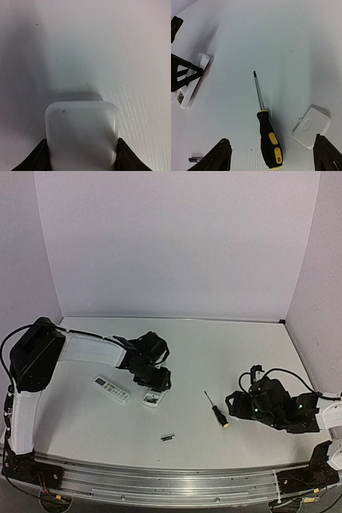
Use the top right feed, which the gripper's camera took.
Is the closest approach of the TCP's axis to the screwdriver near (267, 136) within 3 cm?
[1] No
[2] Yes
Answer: [1]
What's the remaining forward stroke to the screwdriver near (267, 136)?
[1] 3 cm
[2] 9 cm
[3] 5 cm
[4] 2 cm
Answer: [3]
